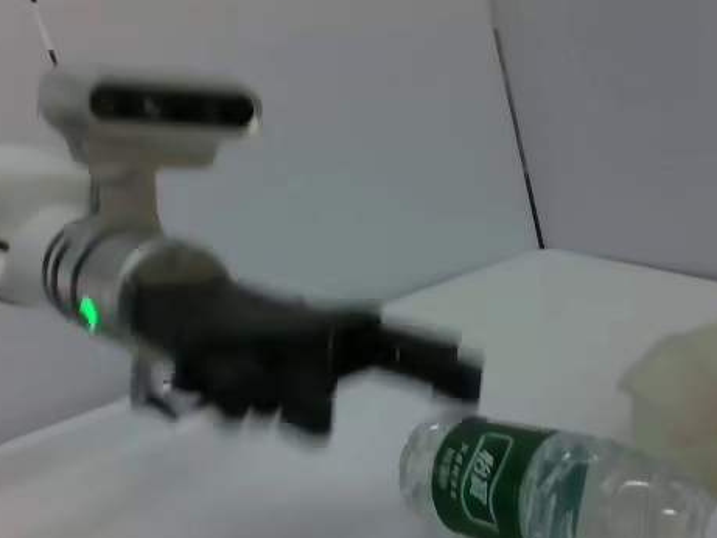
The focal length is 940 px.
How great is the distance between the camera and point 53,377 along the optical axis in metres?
0.836

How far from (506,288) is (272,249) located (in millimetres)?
221

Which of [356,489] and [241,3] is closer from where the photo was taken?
[356,489]

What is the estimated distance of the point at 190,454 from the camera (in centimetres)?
68.4

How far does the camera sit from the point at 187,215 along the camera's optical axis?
84.9 cm

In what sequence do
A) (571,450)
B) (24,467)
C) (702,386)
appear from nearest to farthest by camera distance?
(571,450)
(702,386)
(24,467)

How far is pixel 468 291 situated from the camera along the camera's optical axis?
90.1 centimetres

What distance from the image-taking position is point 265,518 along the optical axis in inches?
21.87

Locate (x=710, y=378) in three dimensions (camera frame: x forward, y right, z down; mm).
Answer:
(500, 185, 58)

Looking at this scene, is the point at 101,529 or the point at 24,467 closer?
the point at 101,529

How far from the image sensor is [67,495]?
0.672 m

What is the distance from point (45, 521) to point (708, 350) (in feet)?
1.437

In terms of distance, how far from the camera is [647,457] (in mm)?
400

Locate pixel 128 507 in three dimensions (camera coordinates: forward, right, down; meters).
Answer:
(0.623, -0.153, 0.159)

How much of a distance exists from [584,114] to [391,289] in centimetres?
24.7

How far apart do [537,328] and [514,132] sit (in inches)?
10.56

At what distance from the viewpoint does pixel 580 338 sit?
0.707m

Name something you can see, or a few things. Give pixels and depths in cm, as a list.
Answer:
- fruit plate [688, 377]: 49.6 cm
